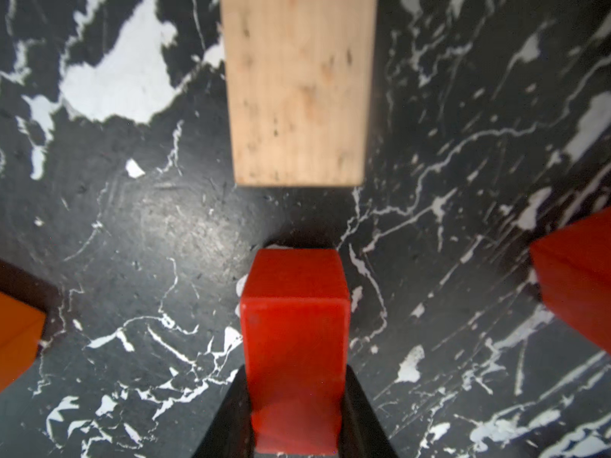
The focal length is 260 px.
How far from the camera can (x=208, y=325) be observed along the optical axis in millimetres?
105

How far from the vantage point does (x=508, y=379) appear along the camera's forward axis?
0.114 meters

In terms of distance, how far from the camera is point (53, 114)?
3.18 inches

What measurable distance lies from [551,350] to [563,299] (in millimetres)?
36

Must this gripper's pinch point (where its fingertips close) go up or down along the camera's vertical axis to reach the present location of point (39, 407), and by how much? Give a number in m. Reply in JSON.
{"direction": "down", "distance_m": 0.028}

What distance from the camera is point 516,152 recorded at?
8.5 cm

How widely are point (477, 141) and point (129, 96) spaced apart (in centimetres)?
11.1

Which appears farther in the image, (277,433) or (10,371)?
(10,371)

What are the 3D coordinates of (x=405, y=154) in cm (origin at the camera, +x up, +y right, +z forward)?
(2.3, 3.3, 8.5)

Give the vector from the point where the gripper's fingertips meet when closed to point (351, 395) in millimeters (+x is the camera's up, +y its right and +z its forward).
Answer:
(6, 10, -18)

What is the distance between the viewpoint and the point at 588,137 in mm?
84

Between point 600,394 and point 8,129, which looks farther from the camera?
point 600,394

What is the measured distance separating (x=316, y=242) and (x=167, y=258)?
0.185 ft

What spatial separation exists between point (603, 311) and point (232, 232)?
117 millimetres

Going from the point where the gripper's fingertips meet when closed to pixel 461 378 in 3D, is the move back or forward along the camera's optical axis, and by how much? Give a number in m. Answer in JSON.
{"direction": "forward", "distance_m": 0.020}

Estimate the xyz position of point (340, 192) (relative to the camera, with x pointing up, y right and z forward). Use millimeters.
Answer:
(12, 12, 89)

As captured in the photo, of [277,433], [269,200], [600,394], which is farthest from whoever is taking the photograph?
[600,394]

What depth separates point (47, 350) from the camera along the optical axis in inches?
4.29

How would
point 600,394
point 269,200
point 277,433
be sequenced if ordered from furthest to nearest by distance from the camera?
point 600,394
point 269,200
point 277,433

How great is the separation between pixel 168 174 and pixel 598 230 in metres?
0.143

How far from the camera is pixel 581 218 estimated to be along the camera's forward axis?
92mm

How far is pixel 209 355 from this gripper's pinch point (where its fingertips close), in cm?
4.8

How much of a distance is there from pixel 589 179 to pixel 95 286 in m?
0.182

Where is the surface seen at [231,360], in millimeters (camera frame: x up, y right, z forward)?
(-53, -32, 111)

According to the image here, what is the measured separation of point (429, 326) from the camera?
106 millimetres

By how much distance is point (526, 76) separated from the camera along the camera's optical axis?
7.8 cm

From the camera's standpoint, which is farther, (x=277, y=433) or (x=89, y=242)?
(x=89, y=242)
